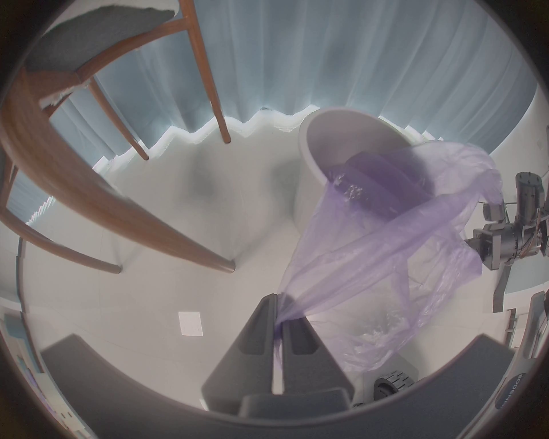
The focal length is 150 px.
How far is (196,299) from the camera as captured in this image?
13.09 inches

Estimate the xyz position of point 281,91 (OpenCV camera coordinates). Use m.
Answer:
(0.024, -0.469, 0.435)

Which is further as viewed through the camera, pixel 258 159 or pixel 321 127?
pixel 258 159

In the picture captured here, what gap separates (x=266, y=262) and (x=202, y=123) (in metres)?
0.561

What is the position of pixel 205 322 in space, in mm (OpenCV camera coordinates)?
(-177, 263, 315)

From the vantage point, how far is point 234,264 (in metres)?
0.355

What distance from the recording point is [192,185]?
0.438 meters

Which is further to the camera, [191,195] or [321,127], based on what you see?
[191,195]

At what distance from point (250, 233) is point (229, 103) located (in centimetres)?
47.5

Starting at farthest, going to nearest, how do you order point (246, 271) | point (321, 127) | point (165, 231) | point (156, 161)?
point (156, 161) → point (246, 271) → point (321, 127) → point (165, 231)

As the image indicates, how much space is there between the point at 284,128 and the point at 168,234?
585 mm

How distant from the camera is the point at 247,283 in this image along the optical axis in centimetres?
35.2

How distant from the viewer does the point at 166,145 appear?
0.505 m

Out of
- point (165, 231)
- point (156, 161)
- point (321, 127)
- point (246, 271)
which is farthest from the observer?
point (156, 161)

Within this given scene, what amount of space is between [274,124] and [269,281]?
57.9cm

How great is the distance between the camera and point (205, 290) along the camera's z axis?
1.120ft

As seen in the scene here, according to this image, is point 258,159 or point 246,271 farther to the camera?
point 258,159

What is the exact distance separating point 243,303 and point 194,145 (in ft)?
1.895

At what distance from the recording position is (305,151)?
17.6 cm

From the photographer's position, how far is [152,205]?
0.410m

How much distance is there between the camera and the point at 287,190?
0.438 meters

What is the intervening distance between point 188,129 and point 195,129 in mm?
26

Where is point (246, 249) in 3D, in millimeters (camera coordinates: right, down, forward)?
(-73, 74, 378)
